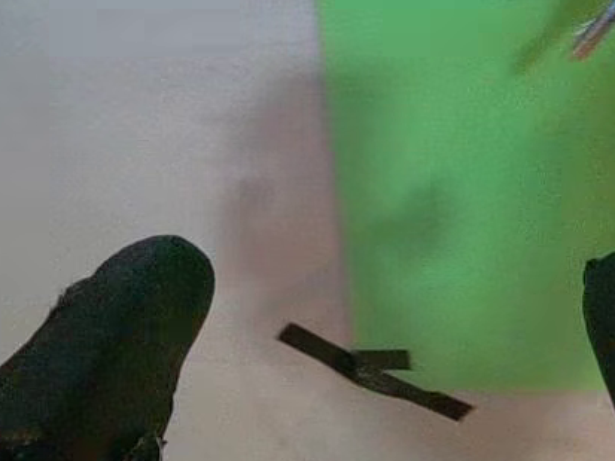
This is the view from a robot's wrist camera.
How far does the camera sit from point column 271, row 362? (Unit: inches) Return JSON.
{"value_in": 13.6}

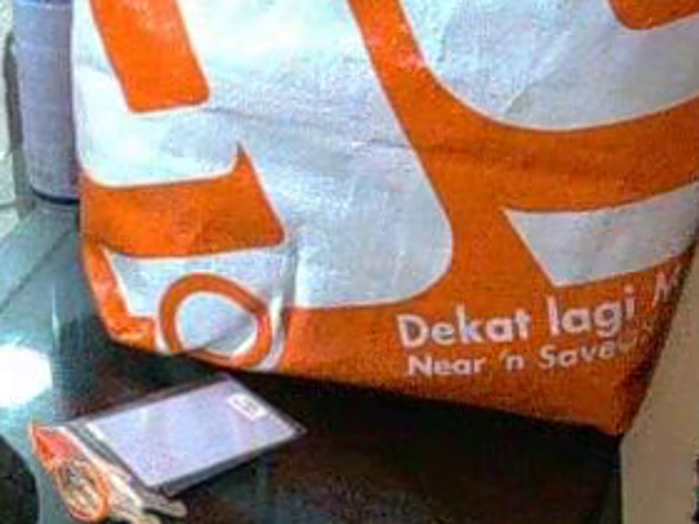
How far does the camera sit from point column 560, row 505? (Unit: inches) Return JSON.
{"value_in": 16.4}

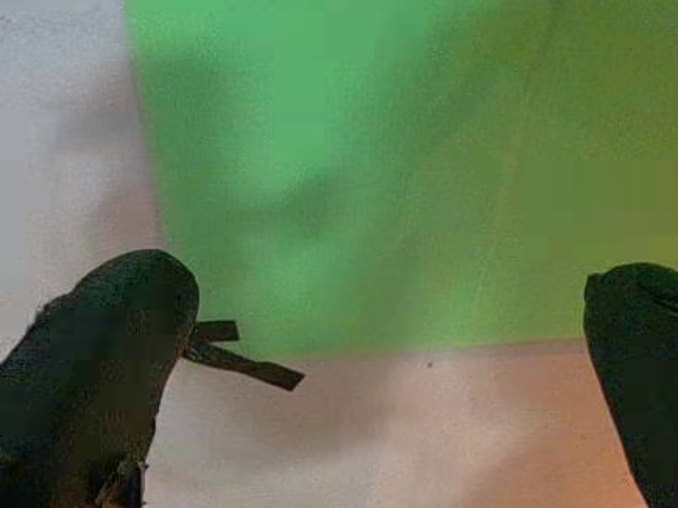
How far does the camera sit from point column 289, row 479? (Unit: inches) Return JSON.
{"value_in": 18.0}

